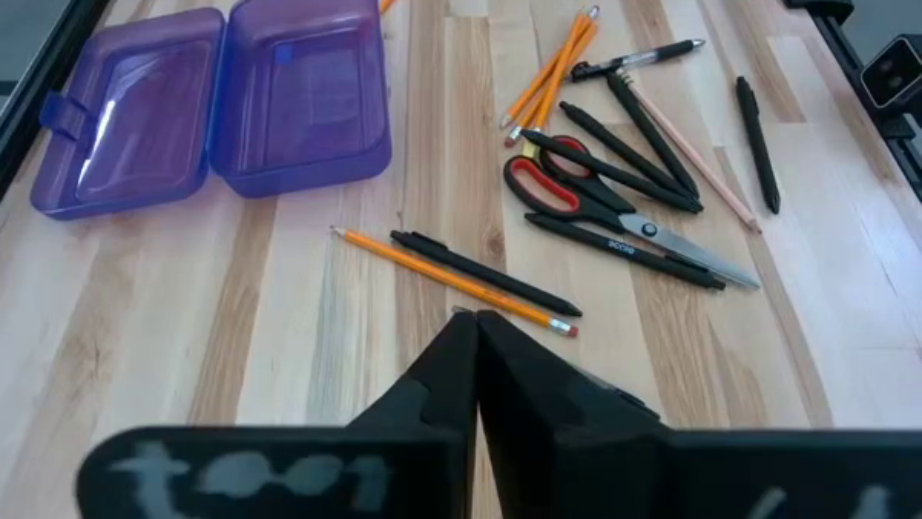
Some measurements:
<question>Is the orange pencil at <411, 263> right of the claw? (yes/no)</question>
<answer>no</answer>
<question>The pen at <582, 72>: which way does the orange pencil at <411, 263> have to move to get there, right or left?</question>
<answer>right</answer>
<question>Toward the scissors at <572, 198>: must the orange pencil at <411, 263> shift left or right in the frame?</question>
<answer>right</answer>
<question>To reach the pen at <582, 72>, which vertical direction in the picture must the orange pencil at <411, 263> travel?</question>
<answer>up</answer>
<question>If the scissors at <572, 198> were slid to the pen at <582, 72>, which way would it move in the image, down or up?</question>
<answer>up</answer>
